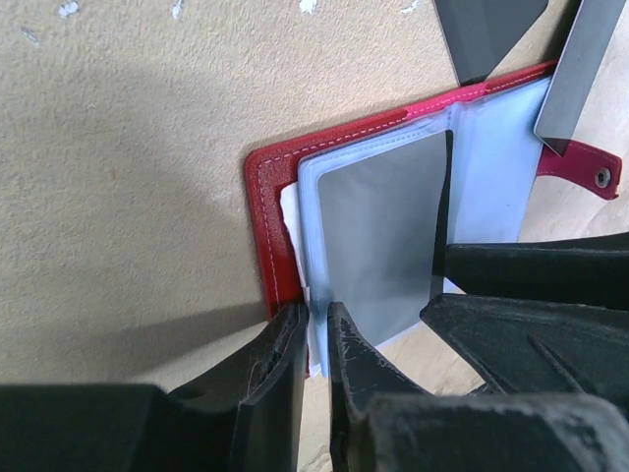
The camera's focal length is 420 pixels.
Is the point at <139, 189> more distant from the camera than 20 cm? no
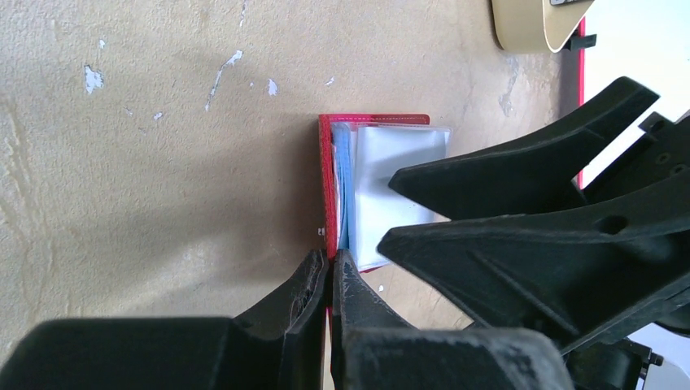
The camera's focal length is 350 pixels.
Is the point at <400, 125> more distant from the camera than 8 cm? yes
